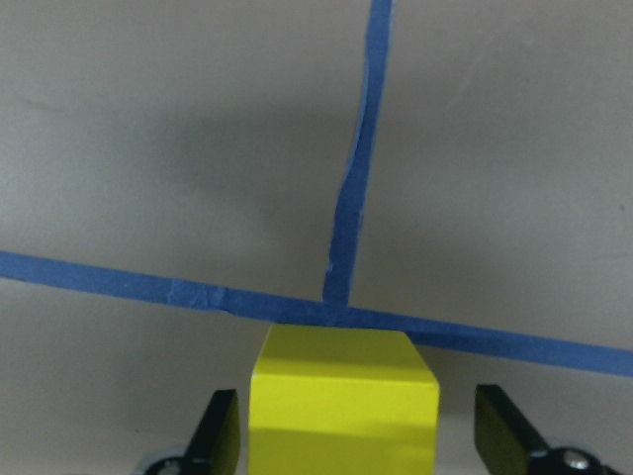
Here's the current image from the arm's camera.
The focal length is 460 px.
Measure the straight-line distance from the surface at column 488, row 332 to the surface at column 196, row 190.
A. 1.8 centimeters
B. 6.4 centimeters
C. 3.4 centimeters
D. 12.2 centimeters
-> D
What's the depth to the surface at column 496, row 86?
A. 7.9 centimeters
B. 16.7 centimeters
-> B
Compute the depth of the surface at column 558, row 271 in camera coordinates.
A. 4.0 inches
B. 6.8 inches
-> B
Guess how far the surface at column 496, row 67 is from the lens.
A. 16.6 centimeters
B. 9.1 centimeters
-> A
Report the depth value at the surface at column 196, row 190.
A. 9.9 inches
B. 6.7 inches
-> B
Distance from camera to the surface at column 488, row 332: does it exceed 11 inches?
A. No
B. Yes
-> A
